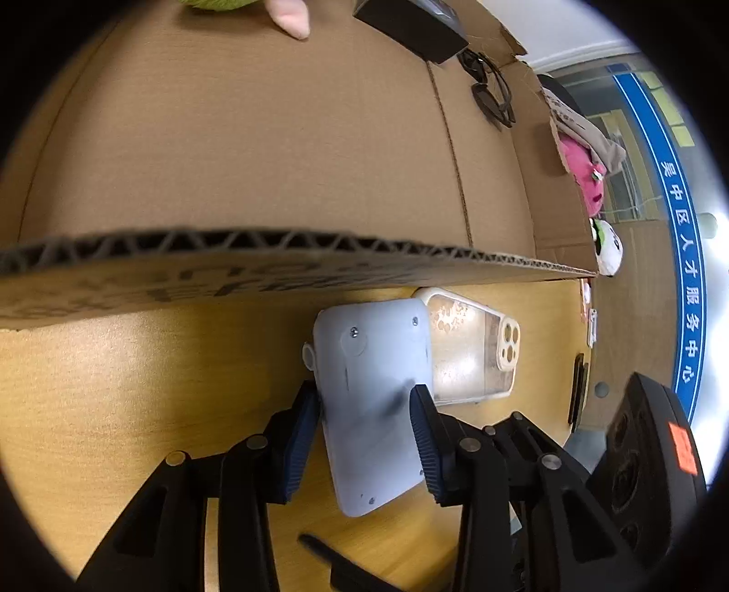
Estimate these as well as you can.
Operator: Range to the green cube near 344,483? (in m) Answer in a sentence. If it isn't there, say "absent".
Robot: absent
Operator: Okay, pixel 423,538 versus the pink plush near 587,181: which one's closer to the camera? Answer in a sentence. If it isn't there, say "absent".
Robot: It's pixel 423,538.
